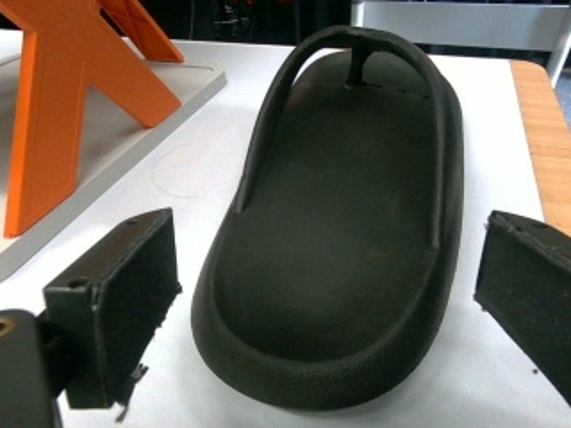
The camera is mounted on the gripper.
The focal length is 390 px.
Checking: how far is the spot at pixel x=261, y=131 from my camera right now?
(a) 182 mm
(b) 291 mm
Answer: (a) 182 mm
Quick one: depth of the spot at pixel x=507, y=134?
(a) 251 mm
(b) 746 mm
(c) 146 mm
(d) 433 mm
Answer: (a) 251 mm
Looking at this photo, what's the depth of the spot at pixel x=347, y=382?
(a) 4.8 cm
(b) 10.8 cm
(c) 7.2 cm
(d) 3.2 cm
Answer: (b) 10.8 cm
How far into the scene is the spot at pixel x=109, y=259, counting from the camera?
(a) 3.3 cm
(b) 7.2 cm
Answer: (b) 7.2 cm
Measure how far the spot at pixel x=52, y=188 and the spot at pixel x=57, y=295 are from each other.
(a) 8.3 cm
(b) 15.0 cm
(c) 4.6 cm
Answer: (b) 15.0 cm
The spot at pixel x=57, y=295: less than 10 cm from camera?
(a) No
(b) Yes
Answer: (b) Yes
